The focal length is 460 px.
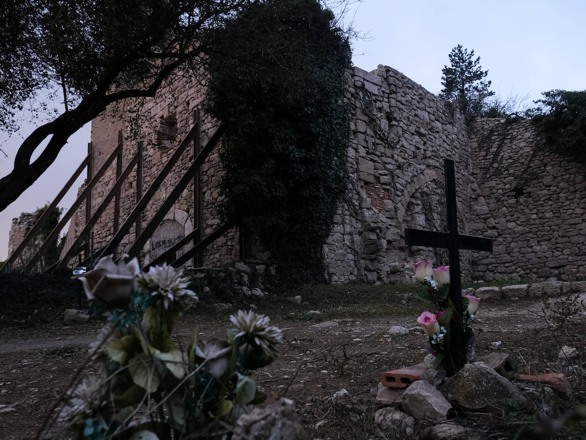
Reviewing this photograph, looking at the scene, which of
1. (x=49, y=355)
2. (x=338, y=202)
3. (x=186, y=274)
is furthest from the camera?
(x=338, y=202)

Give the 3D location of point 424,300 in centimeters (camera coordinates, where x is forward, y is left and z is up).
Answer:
(269, -78, -48)

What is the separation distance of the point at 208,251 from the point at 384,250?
3.97 m

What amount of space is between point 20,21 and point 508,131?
11.8m

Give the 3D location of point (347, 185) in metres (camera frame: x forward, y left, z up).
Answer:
(9.32, -1.11, 0.71)

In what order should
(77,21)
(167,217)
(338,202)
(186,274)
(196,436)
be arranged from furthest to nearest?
(167,217), (338,202), (186,274), (77,21), (196,436)

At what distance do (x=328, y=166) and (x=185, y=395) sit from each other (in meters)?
7.93

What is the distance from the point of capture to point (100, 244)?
13.9 metres

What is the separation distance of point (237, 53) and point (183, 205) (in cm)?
461

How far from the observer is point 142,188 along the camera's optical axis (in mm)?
12663

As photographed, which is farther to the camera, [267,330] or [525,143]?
[525,143]

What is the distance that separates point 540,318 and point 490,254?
26.1 feet

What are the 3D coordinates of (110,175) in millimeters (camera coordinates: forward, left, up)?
(14109, 5586, 1357)

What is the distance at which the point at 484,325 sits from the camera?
491 cm

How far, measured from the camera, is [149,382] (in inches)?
40.0

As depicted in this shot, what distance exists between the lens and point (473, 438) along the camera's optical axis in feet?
5.57

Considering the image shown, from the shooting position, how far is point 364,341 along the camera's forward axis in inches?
172

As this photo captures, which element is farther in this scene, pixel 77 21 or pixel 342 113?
pixel 342 113

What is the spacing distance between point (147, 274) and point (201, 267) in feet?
27.6

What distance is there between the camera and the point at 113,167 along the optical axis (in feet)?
45.8

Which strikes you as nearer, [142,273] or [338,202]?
[142,273]

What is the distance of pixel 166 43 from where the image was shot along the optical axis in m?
7.53

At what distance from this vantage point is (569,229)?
37.0 ft
